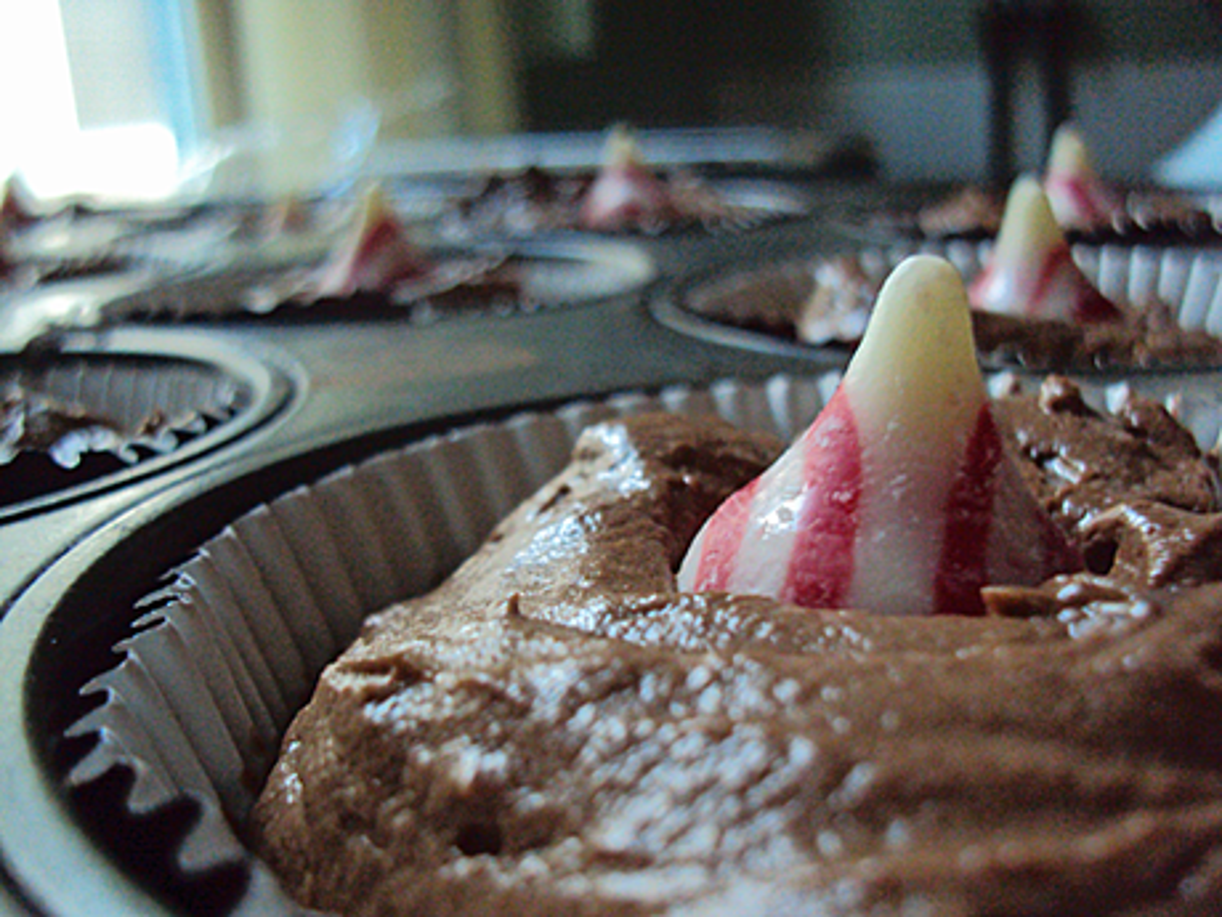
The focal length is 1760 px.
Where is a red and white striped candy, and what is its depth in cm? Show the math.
Position in the image: (891, 479)
Edges: (795, 602), (976, 368)
Size in pixels = sqrt((976 - 795)^2 + (602 - 368)^2) = 296 px
Actual size ≈ 1.6 cm
Distance = focal length * actual size / size in pixels = 1760 * 1.6 / 296 = 9.5 cm
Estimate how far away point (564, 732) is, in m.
0.084
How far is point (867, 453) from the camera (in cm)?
9.5
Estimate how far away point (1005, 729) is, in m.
0.079
